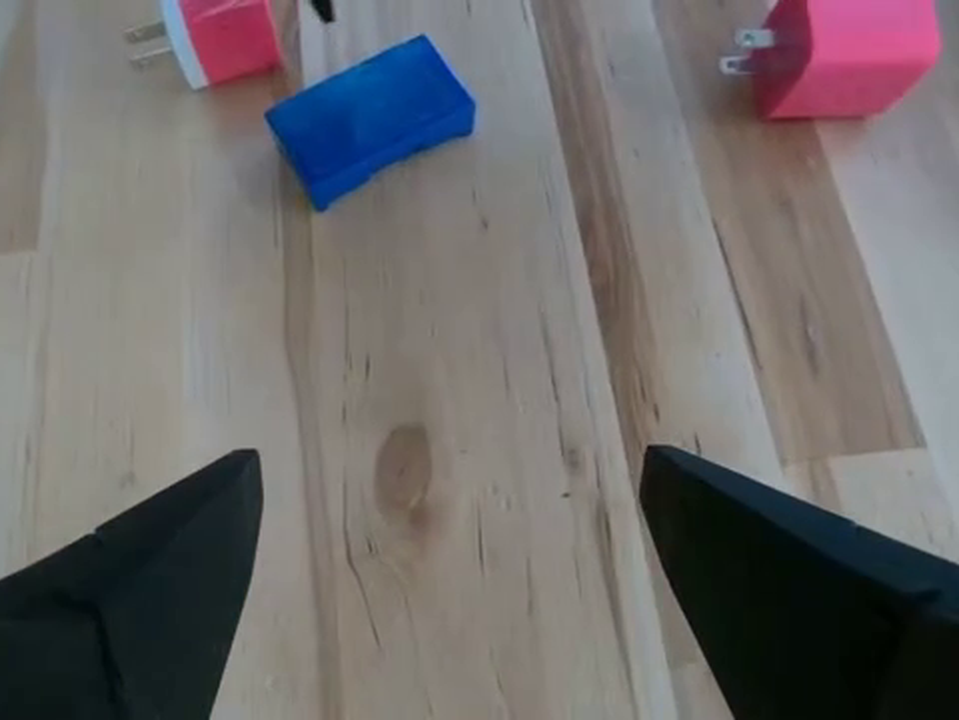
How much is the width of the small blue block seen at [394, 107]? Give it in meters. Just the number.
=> 0.034
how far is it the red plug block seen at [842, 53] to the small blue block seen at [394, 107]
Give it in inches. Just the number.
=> 5.4
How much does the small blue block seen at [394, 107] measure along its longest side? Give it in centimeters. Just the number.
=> 6.1
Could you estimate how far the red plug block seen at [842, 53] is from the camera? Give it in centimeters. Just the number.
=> 19.5
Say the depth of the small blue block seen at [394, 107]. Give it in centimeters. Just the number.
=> 21.2
